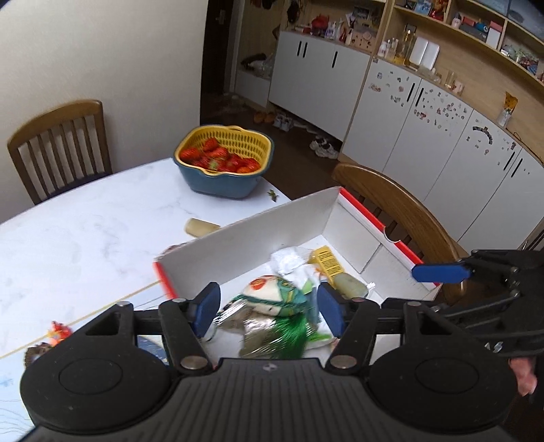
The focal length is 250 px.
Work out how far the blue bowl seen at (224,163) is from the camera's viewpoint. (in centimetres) 44.6 centimetres.
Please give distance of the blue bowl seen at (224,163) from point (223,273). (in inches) 8.2 inches.
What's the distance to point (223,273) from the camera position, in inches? 13.2 inches.
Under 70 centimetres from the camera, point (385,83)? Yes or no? No.
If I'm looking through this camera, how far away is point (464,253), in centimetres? 151.5 centimetres.
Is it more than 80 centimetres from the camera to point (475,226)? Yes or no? Yes.
